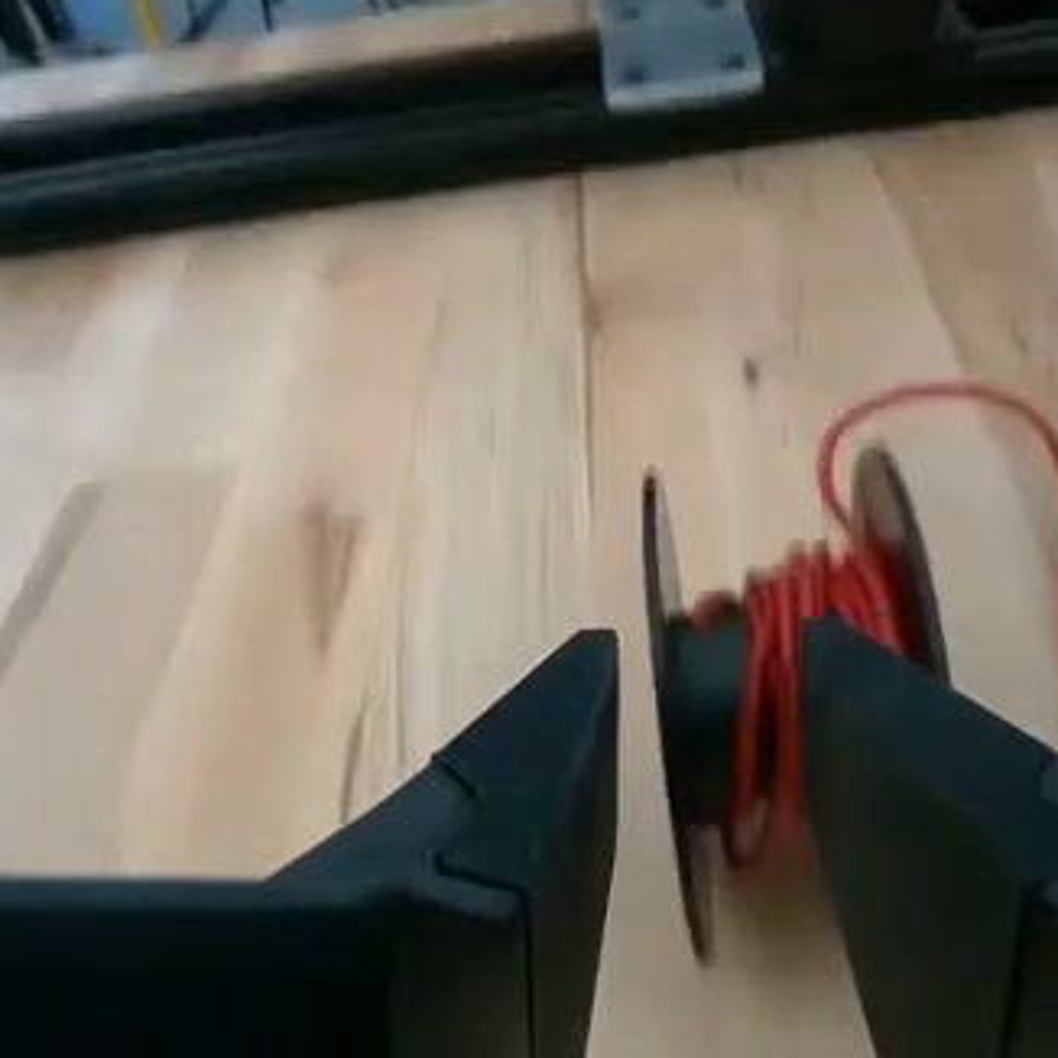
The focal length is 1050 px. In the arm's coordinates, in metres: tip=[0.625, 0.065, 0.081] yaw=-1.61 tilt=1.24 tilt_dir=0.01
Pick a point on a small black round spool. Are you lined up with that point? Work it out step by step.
Small black round spool: pixel (699, 650)
Spot straight below the gripper: (772, 983)
Gap right in the image ≈ -0.004 m
Gap up in the image ≈ 0.021 m
Image right, in the arm's axes = (cos(yaw), sin(yaw)) = (cos(-1.61), sin(-1.61)) = (-0.039, -0.999)
Image up, in the arm's axes = (-sin(yaw), cos(yaw)) = (0.999, -0.039)
Move = gap right × image right + gap up × image up = -0.004 × (-0.039, -0.999) + 0.021 × (0.999, -0.039) = (0.021, 0.003) m
Goal = tip + move = (0.625, 0.065) + (0.021, 0.003) = (0.646, 0.068) m
Distance to move = √(0.021² + 0.003²) = 0.021 m
Lined up (within 0.02 m)? 0.021 ≥ 0.02, so no
